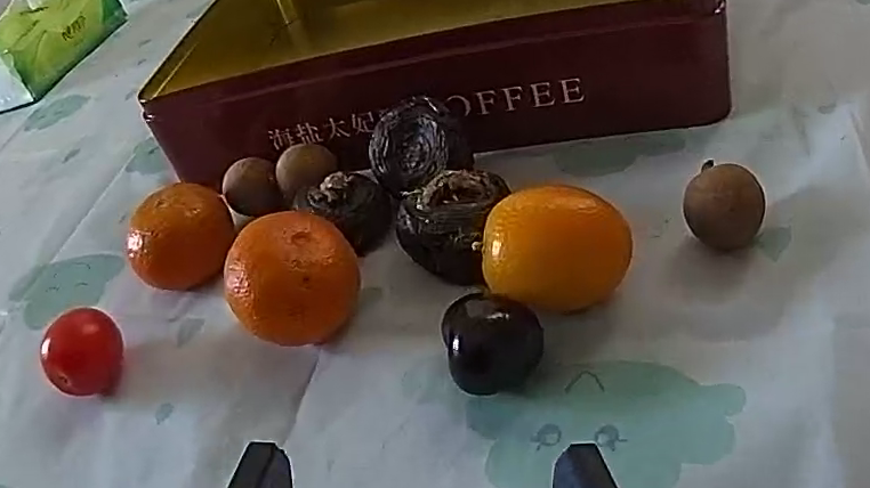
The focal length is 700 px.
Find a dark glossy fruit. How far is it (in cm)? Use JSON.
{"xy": [496, 338], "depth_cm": 17.4}
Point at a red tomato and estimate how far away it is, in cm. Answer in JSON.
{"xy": [83, 354], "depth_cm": 21.8}
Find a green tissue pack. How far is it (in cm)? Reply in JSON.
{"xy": [65, 9], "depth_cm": 51.2}
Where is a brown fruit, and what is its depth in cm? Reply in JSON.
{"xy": [724, 200], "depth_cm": 18.1}
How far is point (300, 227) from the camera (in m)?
0.207
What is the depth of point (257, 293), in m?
0.197
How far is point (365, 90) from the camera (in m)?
0.249
